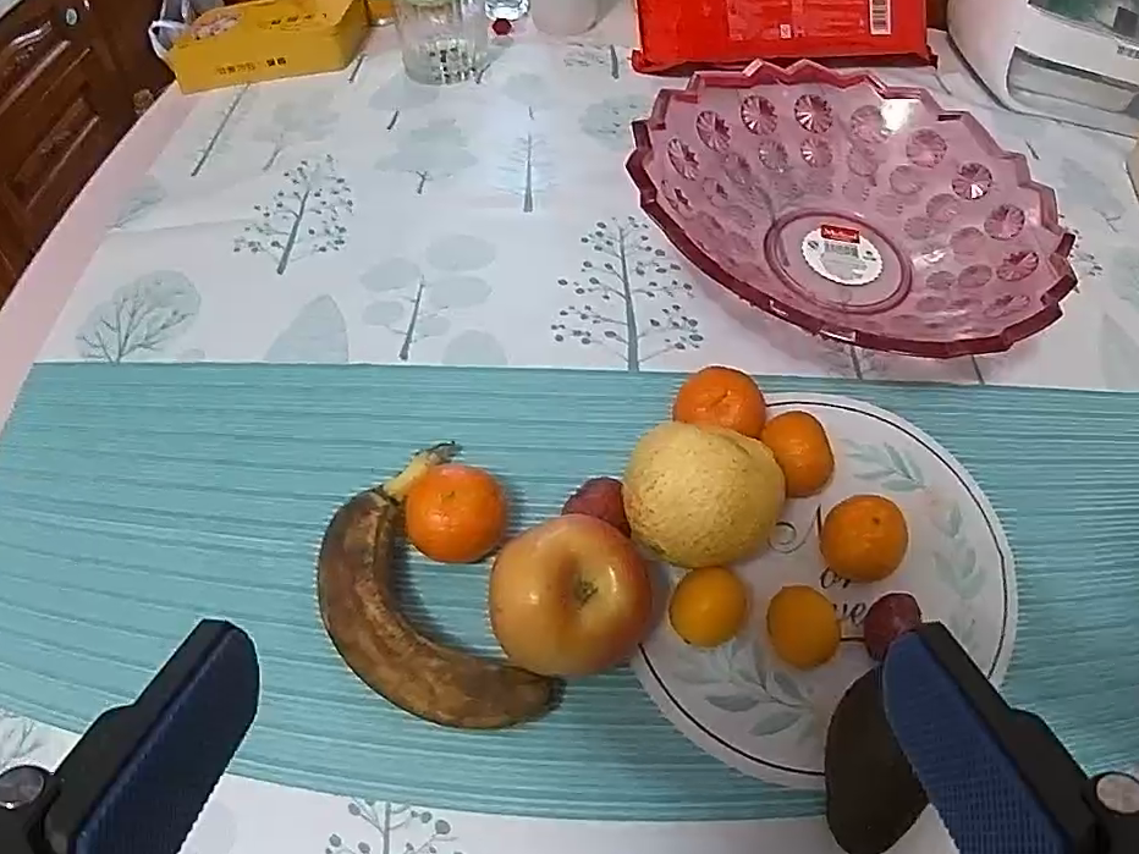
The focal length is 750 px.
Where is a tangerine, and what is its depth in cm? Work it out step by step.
Location: (455, 506)
Opposite edges: (405, 513), (506, 513)
Size in pixels = 506 - 405 = 101 px
Physical size ≈ 4.5 cm
Distance from the camera = focal length × physical size / size in pixels = 750 × 4.5 / 101 = 33.4 cm
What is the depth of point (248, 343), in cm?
42.5
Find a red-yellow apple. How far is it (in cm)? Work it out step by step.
Location: (570, 594)
Opposite edges: (495, 636), (643, 561)
Size in pixels = √((643 - 495)² + (636 - 561)²) = 166 px
Physical size ≈ 6.4 cm
Distance from the camera = focal length × physical size / size in pixels = 750 × 6.4 / 166 = 28.9 cm
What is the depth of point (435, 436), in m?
0.382
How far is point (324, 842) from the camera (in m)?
0.266
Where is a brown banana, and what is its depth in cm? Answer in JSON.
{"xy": [441, 683], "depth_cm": 28.1}
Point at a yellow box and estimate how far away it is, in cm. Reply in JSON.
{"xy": [312, 32], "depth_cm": 58.8}
